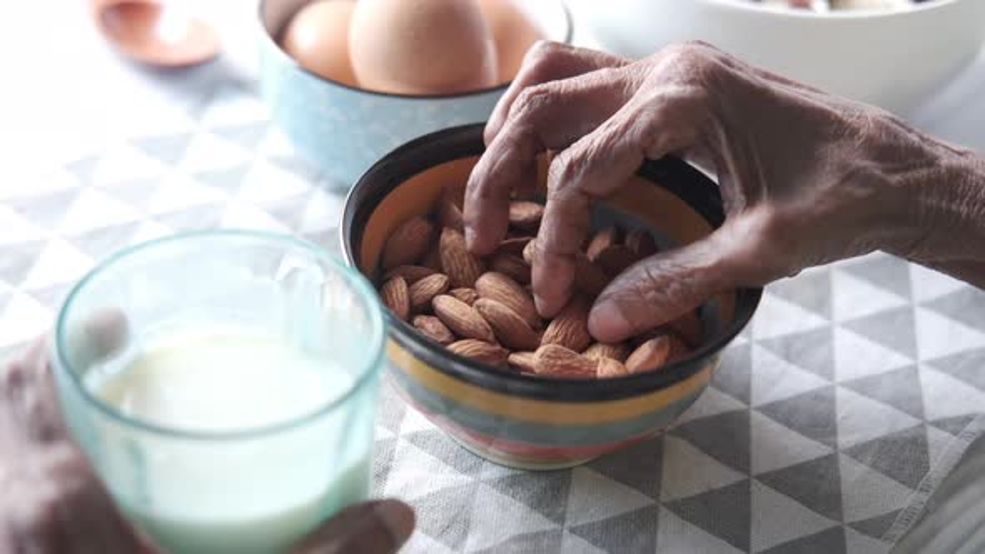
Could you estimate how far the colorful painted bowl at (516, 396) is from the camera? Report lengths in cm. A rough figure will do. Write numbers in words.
Forty-one centimetres.
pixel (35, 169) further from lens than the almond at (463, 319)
Yes.
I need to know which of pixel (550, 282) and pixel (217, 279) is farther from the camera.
Pixel (550, 282).
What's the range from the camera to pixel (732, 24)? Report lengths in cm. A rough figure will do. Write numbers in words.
Fifty-seven centimetres.
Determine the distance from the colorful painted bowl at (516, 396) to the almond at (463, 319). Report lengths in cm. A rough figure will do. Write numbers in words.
Six centimetres.
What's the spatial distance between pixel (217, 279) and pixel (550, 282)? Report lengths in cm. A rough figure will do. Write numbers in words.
Eleven centimetres.
